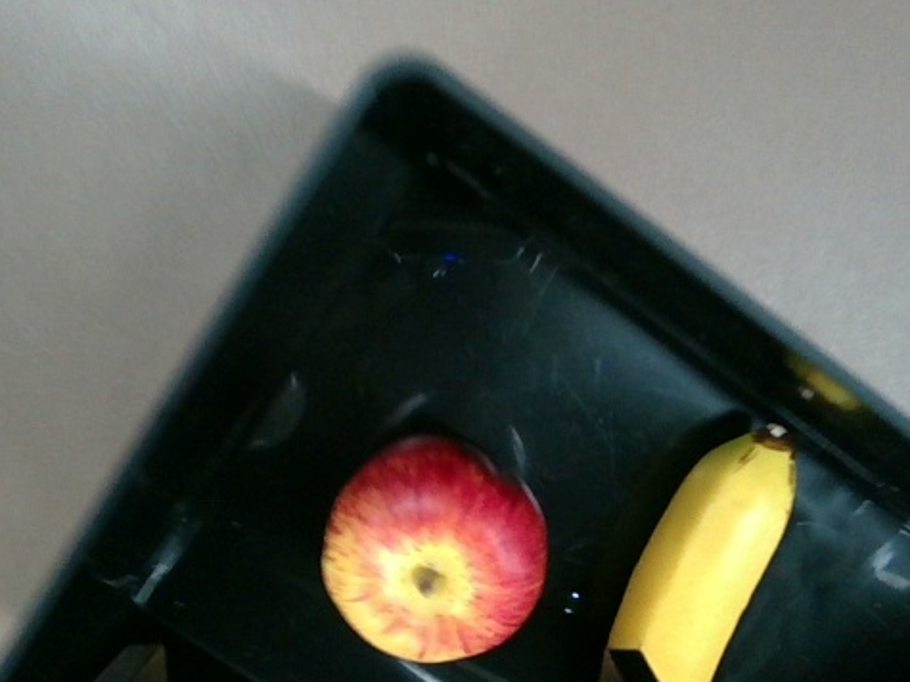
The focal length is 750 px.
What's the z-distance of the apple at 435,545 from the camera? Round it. That's 23 cm.
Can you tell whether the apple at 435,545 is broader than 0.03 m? yes
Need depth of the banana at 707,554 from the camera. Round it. Depth: 26 cm.
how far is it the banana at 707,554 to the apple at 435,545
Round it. 10 cm
